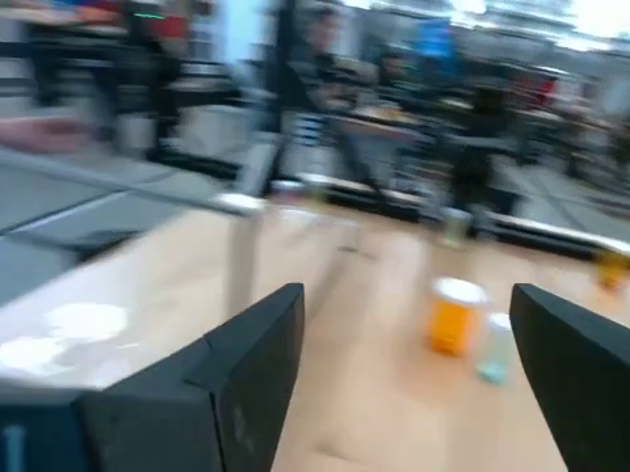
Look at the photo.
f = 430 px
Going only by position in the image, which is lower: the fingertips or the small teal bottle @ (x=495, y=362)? The small teal bottle @ (x=495, y=362)
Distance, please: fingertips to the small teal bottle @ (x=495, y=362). Around 32.2 cm
